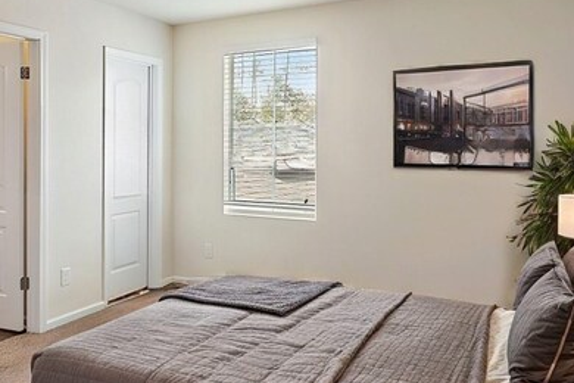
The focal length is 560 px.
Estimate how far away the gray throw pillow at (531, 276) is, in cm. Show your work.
Endpoints: (554, 242), (513, 308)
True span ≈ 33.7 cm
Apparent span = √((554 - 513)² + (308 - 242)²) = 78 px
Distance = focal length × true span / apparent span = 560 × 33.7 / 78 = 241.9 cm
